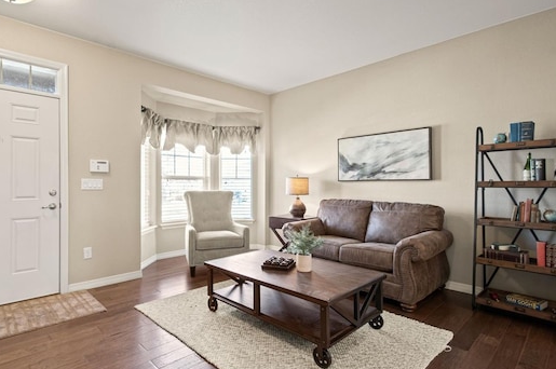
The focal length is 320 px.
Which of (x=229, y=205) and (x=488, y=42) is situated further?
(x=229, y=205)

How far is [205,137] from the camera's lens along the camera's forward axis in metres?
5.19

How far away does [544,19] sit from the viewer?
3047mm

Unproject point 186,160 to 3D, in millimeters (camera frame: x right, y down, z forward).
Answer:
(-1534, -406, 5142)

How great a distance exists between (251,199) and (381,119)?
2.56m

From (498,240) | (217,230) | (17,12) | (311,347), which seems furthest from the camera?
(217,230)

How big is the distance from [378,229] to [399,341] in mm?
1494

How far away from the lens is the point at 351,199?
4.43 meters

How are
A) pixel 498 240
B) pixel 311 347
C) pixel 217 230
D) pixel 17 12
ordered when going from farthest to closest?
pixel 217 230 → pixel 498 240 → pixel 17 12 → pixel 311 347

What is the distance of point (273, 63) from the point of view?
409cm

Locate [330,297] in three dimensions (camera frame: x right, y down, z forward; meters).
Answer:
(0.32, 0.70, 2.03)

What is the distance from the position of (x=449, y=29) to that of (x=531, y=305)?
265cm

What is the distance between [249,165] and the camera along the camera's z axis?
5.57m

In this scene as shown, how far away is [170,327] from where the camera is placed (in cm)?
253

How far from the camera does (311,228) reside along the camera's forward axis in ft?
13.2

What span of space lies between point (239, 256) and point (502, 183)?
2.46 m

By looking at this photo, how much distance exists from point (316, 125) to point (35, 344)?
408cm

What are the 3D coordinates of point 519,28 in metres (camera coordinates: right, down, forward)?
(2.30, -1.50, 3.16)

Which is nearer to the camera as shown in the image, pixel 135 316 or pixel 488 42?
pixel 135 316

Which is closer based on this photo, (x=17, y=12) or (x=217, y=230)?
(x=17, y=12)

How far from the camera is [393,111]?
402 cm

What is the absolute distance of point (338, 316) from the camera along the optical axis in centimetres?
240

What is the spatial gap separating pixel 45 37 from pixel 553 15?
484 cm
